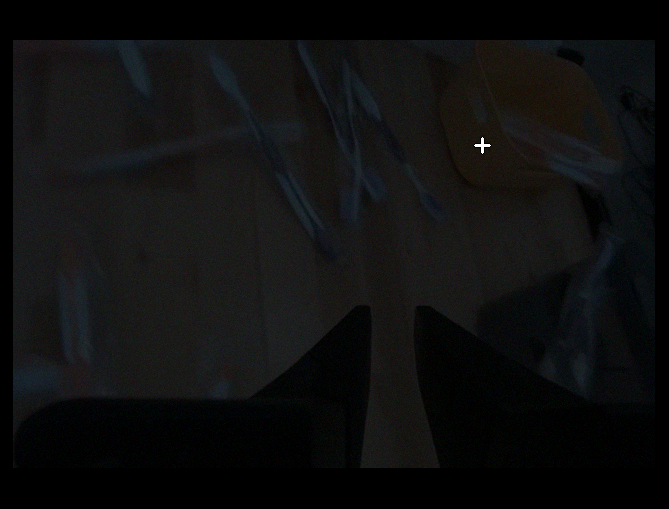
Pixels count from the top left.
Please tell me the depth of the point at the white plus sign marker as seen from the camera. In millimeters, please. 375
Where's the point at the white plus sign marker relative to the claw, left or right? right
